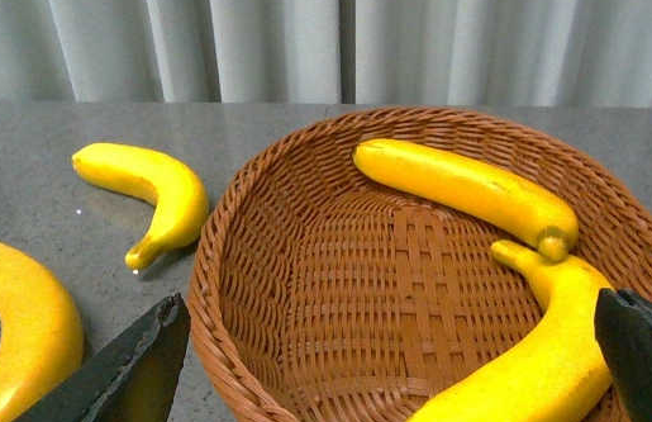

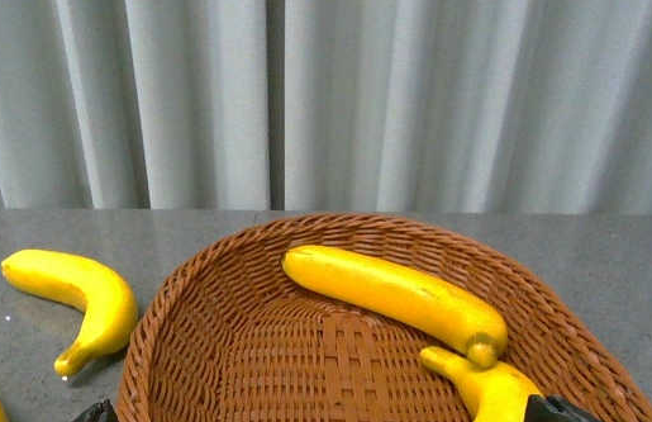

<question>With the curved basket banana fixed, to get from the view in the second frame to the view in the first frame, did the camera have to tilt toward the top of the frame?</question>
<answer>no</answer>
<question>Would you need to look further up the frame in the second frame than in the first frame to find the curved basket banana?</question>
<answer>no</answer>
